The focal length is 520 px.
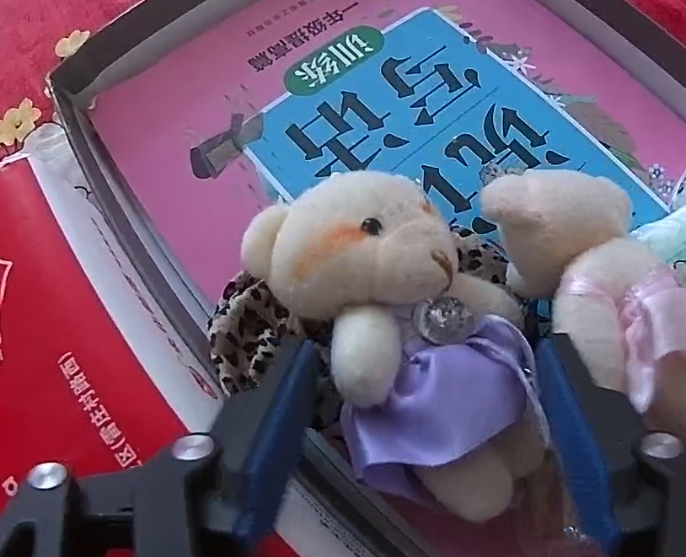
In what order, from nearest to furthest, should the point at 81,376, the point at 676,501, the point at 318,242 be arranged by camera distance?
the point at 676,501, the point at 81,376, the point at 318,242

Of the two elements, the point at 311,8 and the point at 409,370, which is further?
the point at 311,8

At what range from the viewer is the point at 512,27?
0.718 feet

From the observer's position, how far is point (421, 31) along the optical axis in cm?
22.1

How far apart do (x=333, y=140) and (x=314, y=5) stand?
8.0cm

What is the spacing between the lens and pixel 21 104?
23.0 centimetres

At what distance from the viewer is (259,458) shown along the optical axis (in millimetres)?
84

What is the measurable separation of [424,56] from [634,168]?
107mm

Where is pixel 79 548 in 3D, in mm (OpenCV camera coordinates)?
(-45, 45, 69)

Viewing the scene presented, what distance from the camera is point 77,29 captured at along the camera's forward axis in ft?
0.803

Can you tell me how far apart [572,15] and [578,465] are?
22.2 cm

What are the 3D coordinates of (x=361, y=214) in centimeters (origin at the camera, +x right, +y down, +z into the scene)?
(0.5, -1.6, 13.2)

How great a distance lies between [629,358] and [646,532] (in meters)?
0.059

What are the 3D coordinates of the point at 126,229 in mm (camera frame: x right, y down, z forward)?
(-80, -16, 179)

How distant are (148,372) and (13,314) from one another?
0.126 feet

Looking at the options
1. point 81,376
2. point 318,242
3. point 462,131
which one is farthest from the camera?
point 462,131

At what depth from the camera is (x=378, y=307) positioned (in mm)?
127

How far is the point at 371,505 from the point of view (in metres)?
0.163

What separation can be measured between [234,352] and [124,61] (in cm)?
15.5

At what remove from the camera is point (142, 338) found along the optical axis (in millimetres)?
116

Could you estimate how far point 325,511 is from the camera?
130mm

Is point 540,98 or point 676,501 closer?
point 676,501

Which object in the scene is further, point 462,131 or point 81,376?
point 462,131
